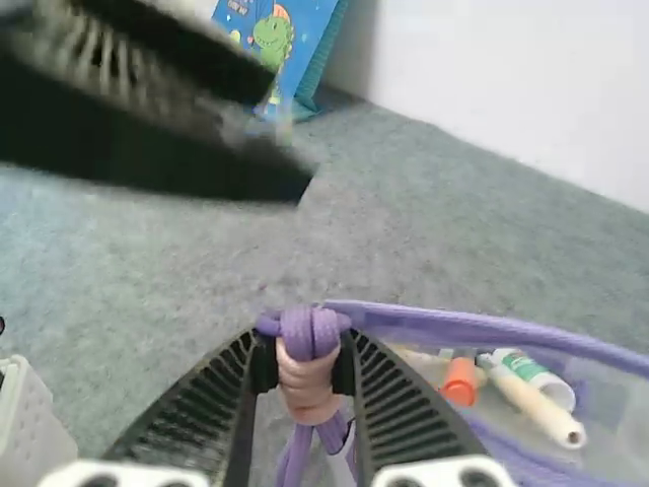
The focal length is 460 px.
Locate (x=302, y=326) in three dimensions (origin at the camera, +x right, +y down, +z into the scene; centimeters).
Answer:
(-0.8, 2.1, 11.6)

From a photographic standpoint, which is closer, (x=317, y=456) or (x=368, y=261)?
(x=317, y=456)

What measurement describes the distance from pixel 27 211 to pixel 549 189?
1.727ft

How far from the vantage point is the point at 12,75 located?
7.9 cm

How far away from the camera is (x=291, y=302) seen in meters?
0.360

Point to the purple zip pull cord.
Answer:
(305, 336)

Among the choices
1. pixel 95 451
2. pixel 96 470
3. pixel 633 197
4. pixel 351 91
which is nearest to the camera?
pixel 96 470

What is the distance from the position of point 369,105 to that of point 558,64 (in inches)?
9.77

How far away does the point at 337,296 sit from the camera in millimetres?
366

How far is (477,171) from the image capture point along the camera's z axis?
512 millimetres

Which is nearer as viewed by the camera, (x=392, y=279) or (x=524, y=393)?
(x=524, y=393)

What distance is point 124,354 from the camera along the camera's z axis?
32.1 cm

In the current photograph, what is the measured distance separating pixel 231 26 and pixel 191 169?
1.930ft

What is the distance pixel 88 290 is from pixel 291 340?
0.314 meters

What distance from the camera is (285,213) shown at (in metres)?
0.444

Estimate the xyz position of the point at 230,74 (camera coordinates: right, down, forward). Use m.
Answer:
(-0.030, -0.049, 0.132)

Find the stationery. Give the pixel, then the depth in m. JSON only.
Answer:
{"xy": [507, 380], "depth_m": 0.285}

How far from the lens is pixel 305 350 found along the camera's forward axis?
0.376 feet

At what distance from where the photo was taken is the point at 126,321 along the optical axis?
0.343 meters
